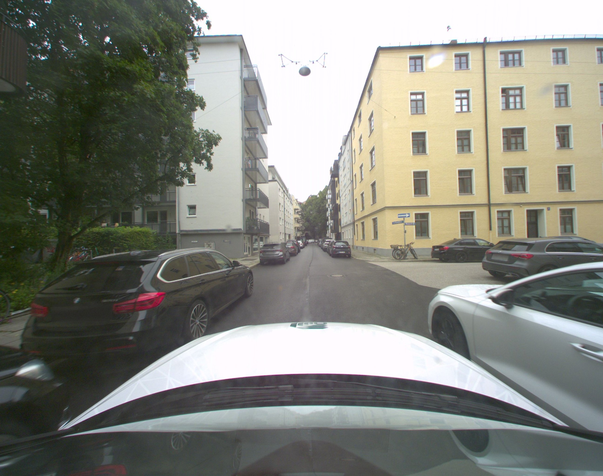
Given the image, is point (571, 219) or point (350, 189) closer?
point (571, 219)

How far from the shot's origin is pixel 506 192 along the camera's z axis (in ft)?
58.1

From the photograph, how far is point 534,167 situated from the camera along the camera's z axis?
17.6 meters

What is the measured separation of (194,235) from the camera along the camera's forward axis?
758 inches

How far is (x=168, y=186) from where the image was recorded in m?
8.66

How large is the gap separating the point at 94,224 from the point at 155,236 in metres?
11.3

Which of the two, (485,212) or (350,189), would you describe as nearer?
(485,212)

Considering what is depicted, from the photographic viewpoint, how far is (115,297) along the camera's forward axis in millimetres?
2705

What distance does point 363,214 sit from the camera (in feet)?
84.3

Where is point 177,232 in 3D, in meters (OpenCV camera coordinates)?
(-11.06, -0.36, 19.52)

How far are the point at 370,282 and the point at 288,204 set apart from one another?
170 ft

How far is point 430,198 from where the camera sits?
17.8m

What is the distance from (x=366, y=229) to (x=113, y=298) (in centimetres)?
2275

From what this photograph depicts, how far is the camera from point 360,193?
26647 millimetres

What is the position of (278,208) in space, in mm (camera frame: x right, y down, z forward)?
(-5054, -5182, 41546)

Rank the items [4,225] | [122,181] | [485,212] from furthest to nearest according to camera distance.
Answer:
[485,212] → [122,181] → [4,225]

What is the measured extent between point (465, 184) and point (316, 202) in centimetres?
6099

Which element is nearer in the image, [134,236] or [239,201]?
[134,236]

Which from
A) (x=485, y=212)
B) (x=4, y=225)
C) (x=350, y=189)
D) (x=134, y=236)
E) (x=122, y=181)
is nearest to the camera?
(x=4, y=225)

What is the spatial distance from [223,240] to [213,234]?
38.1 inches

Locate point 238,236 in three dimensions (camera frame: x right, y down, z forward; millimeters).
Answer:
(-5774, 2, 19423)

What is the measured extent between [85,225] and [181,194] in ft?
43.3

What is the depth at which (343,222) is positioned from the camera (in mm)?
40727
